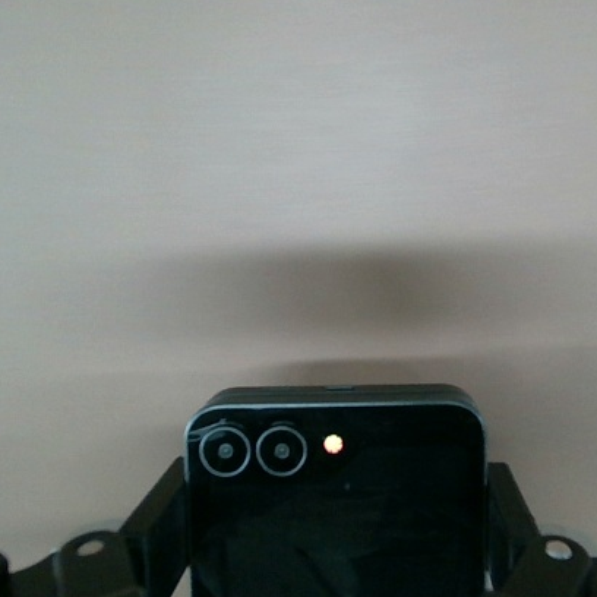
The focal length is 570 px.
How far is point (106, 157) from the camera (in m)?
0.197
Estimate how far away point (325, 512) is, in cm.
13.1
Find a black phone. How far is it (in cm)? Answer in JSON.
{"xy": [338, 495], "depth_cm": 13.1}
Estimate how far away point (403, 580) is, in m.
0.132
